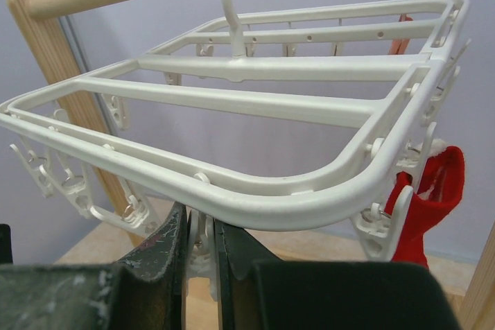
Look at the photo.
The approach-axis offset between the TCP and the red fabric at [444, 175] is 4.6 centimeters.
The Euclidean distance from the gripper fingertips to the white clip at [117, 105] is 22.9 centimeters.
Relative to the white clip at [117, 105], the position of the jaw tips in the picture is lower.
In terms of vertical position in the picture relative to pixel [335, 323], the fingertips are further up.
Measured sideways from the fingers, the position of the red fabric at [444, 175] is 16.3 centimeters right.
